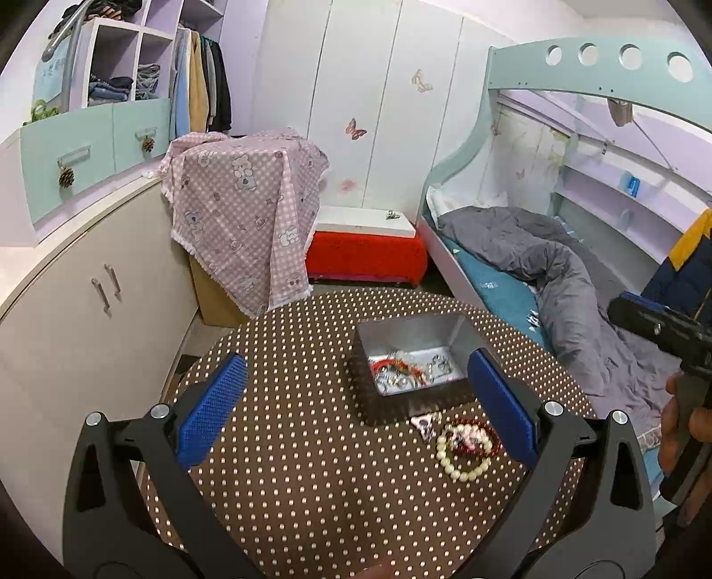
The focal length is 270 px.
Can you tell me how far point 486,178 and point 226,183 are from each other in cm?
159.7

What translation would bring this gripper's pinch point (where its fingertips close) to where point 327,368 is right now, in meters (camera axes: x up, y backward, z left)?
(-0.074, -0.177, 0.034)

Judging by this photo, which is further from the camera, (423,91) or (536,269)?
(423,91)

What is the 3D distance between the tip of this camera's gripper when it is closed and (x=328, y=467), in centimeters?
16.2

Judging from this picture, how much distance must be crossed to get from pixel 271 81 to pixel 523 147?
1693mm

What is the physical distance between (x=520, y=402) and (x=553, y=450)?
0.078ft

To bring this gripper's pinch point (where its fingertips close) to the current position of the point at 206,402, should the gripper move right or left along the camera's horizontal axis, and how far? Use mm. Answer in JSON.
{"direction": "left", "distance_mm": 50}

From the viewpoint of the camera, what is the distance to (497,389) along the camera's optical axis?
3.21 inches

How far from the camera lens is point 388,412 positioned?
0.778 feet

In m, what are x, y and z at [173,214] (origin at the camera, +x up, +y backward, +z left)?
(0.227, -0.840, 0.684)

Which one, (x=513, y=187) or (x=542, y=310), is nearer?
(x=542, y=310)

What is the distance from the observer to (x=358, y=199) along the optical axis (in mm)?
1677

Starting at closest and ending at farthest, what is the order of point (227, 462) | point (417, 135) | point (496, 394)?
1. point (496, 394)
2. point (227, 462)
3. point (417, 135)

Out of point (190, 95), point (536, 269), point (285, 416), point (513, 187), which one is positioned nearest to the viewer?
point (285, 416)

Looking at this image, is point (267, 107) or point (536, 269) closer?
point (536, 269)

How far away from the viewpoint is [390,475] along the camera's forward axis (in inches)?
8.08

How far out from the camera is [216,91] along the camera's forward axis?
98.0 centimetres

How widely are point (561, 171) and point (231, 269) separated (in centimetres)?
233.4

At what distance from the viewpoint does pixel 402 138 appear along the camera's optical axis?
1490mm

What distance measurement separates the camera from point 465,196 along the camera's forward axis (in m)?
1.687

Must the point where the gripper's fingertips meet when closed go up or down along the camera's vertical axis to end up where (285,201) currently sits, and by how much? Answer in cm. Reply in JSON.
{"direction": "up", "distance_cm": 28.0}

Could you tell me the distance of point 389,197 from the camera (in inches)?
66.55

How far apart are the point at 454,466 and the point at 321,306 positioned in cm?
27.8

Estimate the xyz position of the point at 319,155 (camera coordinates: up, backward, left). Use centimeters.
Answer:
(62.4, -132.7, 19.5)

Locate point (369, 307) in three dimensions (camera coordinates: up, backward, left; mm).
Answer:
(-48, -409, -18)

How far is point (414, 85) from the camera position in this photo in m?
1.304

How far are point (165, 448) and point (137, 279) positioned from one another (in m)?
0.882
